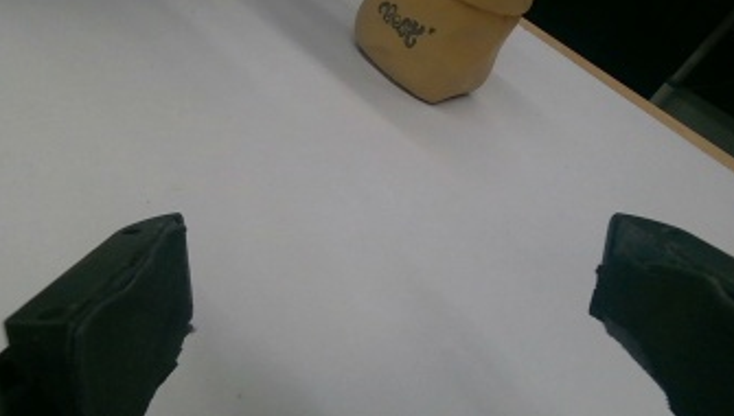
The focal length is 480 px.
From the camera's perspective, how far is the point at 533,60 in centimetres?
38.1

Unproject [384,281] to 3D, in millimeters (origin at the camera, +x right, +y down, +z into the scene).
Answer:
(6, 26, 171)

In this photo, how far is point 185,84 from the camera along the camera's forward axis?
0.21 m

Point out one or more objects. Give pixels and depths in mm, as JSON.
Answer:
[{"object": "pouch", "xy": [445, 25], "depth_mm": 241}]

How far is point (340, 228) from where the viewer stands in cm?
18.1

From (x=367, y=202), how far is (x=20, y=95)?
5.42 inches

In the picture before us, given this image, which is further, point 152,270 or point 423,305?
point 423,305

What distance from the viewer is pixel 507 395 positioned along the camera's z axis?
155mm

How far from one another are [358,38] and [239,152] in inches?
5.05

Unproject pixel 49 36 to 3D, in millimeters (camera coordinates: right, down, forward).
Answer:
(-139, -75, 202)

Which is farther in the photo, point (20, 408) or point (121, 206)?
point (121, 206)

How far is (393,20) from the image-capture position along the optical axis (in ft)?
0.84

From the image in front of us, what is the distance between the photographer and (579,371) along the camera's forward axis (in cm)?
17.2

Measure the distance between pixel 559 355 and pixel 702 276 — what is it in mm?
113

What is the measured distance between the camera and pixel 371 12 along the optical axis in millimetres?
268

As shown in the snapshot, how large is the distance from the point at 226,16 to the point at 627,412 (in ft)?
0.87

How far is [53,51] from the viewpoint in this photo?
19.6 centimetres

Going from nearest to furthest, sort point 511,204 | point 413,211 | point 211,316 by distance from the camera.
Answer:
point 211,316 < point 413,211 < point 511,204
